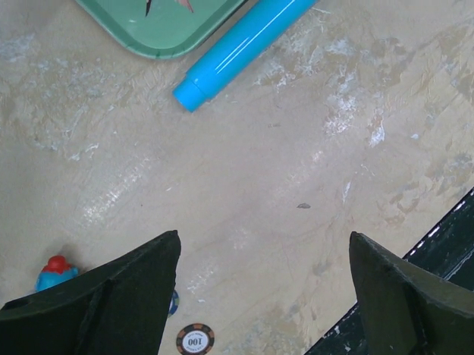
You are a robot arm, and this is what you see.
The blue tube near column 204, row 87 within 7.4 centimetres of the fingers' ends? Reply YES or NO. NO
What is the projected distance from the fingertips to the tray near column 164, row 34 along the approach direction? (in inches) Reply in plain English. Looking down the gripper's axis, the fingertips are behind the tray near column 164, row 34 by 8.1 inches.
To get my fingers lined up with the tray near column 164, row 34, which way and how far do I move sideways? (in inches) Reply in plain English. Compared with the fingertips, the tray near column 164, row 34 sits off to the side by 3.7 inches left.
